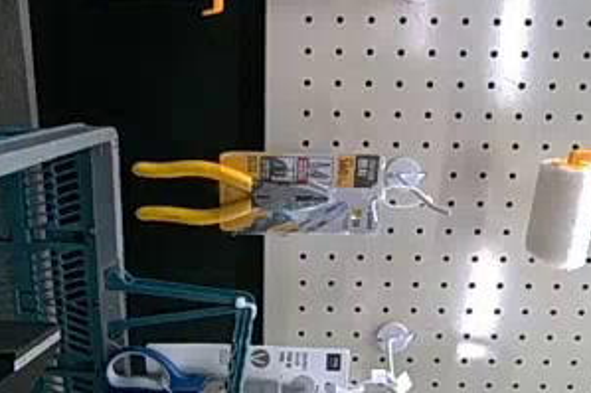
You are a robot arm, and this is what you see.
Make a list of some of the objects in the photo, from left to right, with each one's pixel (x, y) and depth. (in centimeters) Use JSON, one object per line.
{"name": "yellow handled pliers", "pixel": [273, 198], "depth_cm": 35.3}
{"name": "white pegboard hook", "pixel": [394, 338], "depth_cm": 45.1}
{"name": "white pegboard hook", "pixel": [406, 174], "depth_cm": 42.0}

